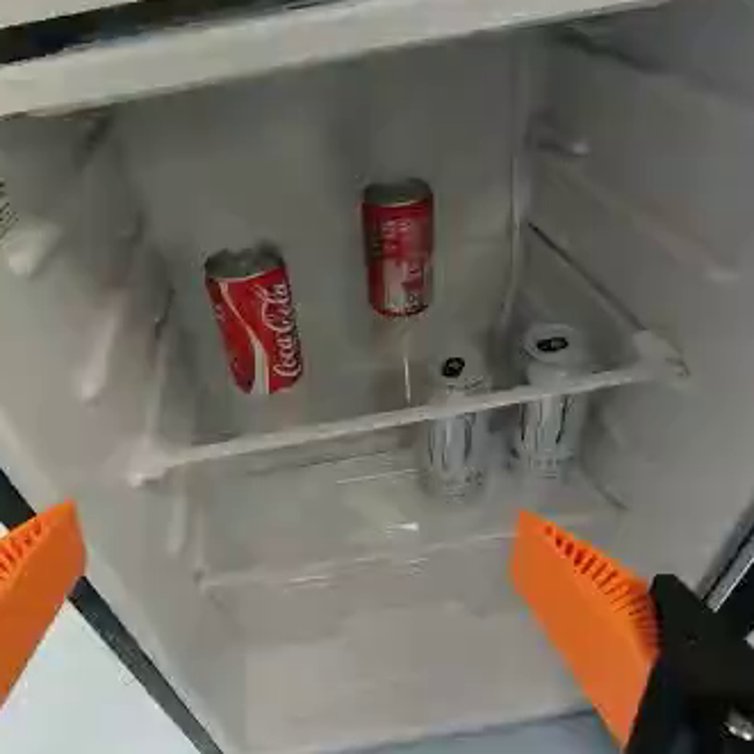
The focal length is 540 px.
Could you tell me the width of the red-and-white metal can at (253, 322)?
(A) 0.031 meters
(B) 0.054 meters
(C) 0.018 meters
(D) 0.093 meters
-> B
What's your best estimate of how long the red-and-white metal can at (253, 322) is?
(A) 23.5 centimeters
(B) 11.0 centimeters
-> B
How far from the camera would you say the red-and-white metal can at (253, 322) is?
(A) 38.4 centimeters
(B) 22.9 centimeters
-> A
